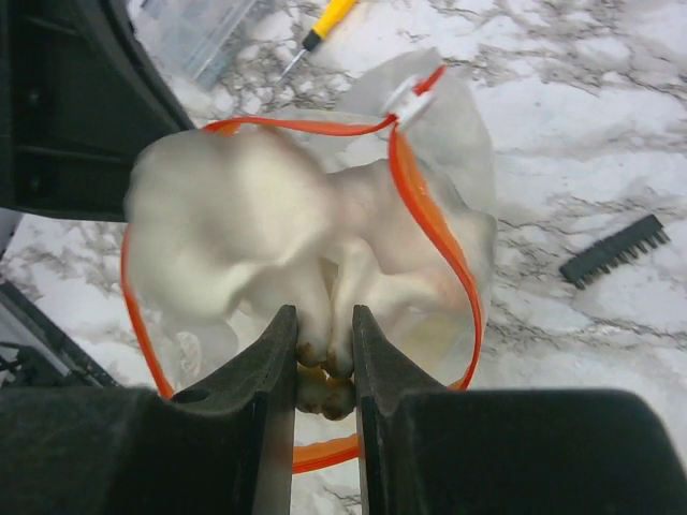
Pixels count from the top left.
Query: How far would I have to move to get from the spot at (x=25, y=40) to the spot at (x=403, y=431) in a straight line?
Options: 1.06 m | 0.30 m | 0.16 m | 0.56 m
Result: 0.16 m
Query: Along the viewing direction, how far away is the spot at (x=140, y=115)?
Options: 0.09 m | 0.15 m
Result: 0.15 m
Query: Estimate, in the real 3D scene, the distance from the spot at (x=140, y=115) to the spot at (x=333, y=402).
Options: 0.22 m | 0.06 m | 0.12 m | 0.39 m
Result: 0.12 m
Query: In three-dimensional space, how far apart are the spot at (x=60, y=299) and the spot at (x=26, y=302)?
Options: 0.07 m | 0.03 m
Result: 0.07 m
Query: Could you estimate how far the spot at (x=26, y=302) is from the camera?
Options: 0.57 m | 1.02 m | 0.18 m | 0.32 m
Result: 0.57 m
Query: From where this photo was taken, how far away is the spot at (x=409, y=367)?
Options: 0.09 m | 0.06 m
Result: 0.09 m
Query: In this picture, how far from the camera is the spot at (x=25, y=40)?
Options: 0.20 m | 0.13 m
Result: 0.13 m
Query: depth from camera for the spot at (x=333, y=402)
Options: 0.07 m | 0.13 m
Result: 0.13 m
